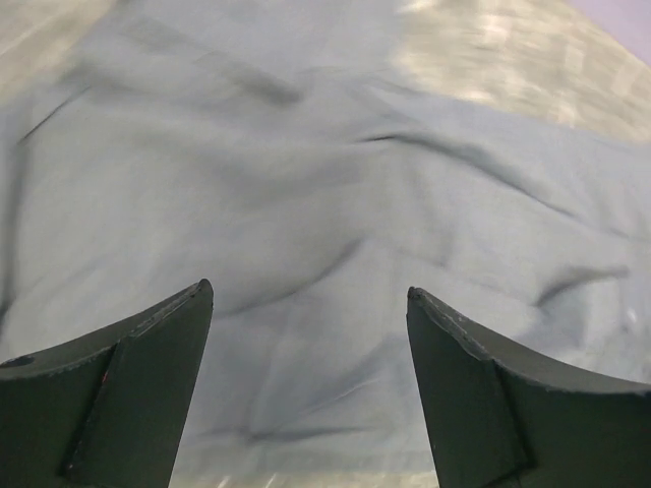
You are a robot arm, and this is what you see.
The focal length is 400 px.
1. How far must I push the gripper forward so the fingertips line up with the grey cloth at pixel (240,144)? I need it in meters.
0.153 m
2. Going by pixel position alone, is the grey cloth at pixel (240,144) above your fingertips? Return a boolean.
true
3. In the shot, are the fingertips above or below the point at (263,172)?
below
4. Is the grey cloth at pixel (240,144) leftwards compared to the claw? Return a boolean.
true
